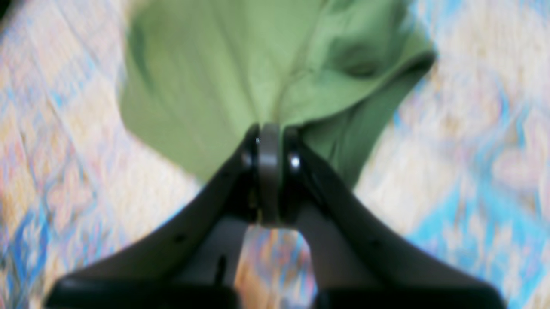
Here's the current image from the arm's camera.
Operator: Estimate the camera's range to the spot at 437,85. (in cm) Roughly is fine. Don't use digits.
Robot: Twenty-one centimetres
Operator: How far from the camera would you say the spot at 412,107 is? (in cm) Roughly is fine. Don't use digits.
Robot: Twenty-one centimetres
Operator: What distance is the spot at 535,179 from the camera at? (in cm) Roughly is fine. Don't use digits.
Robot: Seventeen centimetres
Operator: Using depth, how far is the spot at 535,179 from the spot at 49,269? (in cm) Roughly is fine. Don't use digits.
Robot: Forty-nine centimetres
